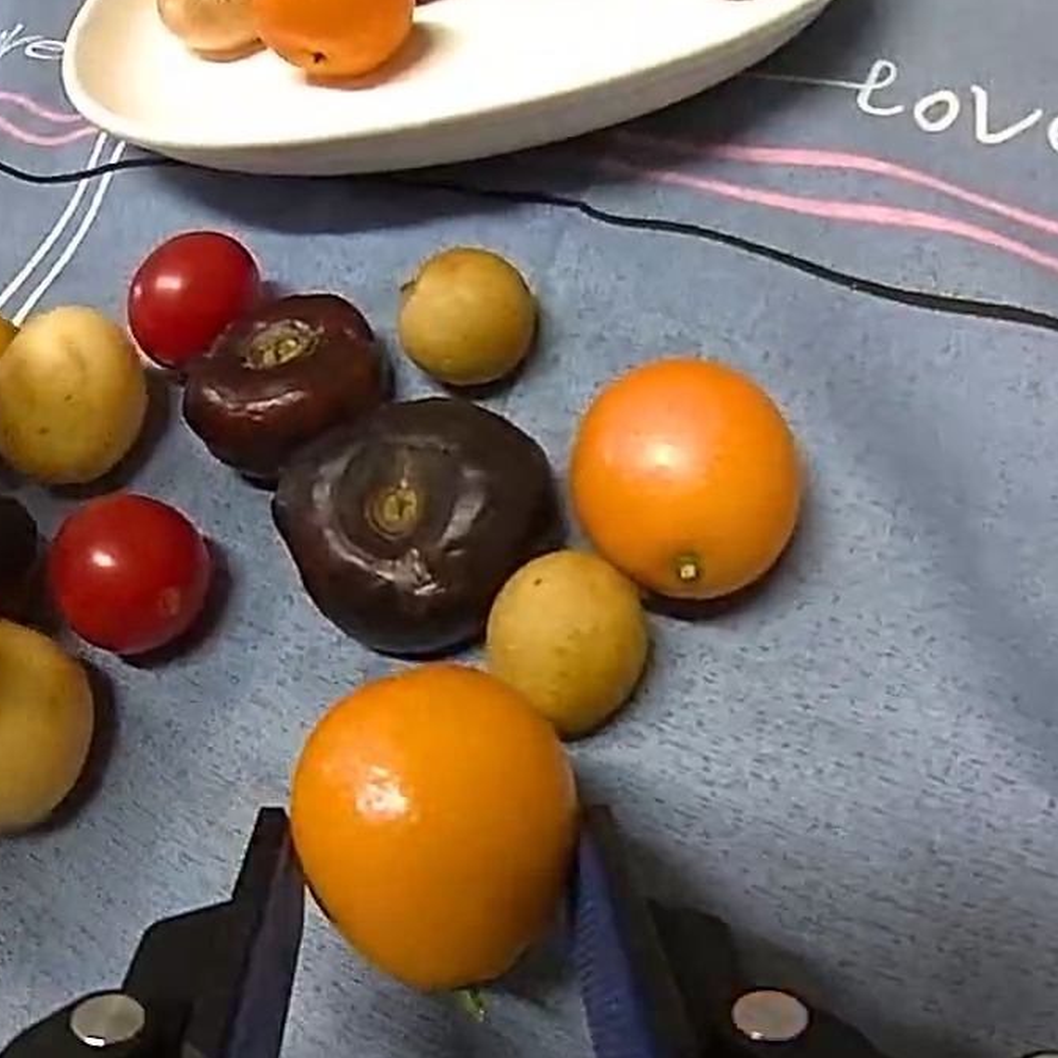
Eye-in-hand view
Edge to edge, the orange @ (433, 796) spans 36 mm.
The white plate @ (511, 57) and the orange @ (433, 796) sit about 217 mm from each other.
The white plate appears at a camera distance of 237 mm.
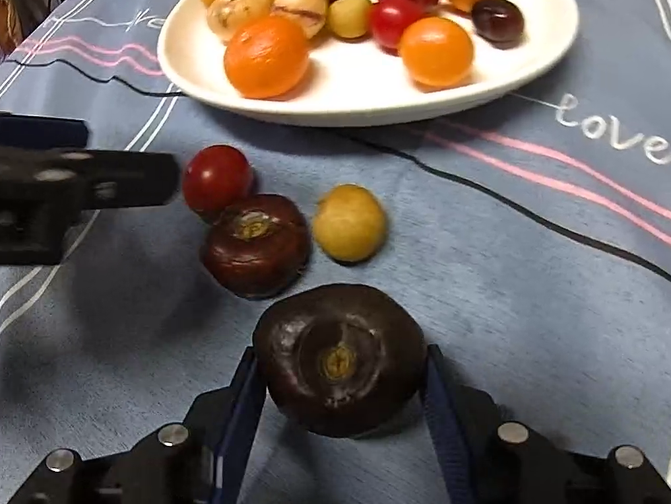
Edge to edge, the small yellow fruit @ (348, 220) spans 28 mm.
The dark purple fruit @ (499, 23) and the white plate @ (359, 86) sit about 87 mm from each other.
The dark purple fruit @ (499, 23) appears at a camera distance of 183 mm.
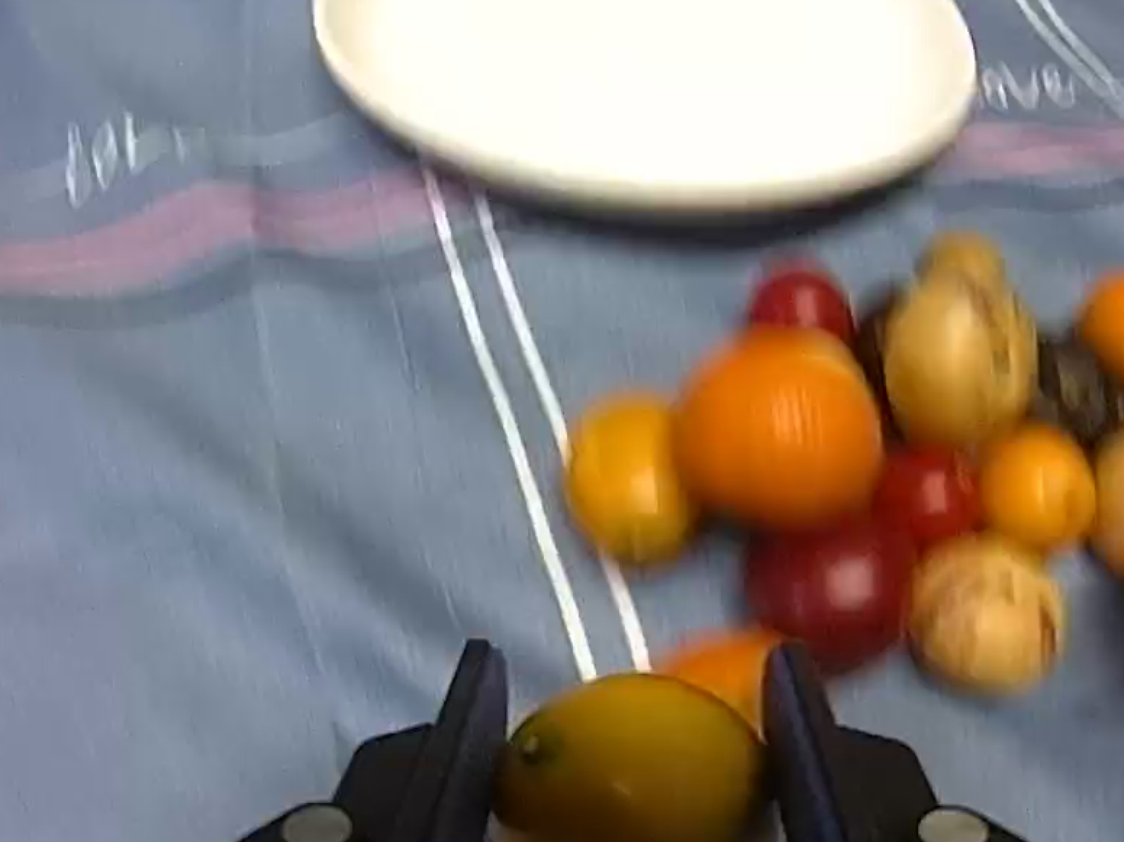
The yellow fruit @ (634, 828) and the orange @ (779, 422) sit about 97 mm from each other.
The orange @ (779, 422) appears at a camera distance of 175 mm.
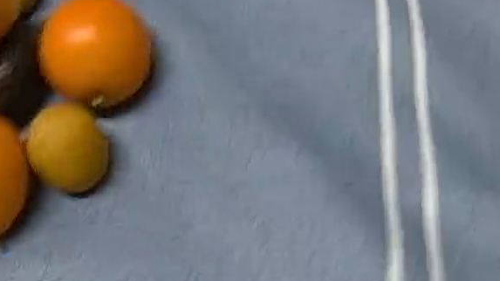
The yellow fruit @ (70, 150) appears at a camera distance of 159 mm.
